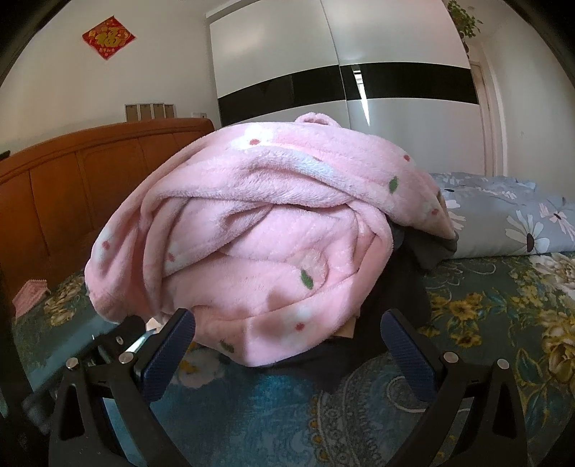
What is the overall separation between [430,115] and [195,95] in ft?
5.82

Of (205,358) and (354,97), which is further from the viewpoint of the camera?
(354,97)

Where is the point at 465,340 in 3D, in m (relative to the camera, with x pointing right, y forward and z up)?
(0.182, 0.154, -0.095)

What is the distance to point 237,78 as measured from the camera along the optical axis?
142.8 centimetres

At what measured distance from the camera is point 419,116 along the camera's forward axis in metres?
1.10

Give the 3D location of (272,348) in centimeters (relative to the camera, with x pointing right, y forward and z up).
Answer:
(-1.0, 15.3, -7.6)

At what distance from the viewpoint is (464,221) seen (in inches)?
12.49

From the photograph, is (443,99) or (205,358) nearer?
(205,358)

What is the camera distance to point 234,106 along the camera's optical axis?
5.091 feet

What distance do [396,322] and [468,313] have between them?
0.619 feet

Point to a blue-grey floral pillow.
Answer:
[510,216]

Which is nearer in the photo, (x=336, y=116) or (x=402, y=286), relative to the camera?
(x=402, y=286)

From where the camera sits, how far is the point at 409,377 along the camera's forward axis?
72mm

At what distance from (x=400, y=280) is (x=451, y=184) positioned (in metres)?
0.53

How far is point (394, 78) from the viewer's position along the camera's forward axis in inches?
41.29

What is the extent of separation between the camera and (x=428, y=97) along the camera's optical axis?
3.322 feet

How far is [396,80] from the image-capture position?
1.05 m

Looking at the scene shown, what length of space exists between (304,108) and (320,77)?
0.922 feet
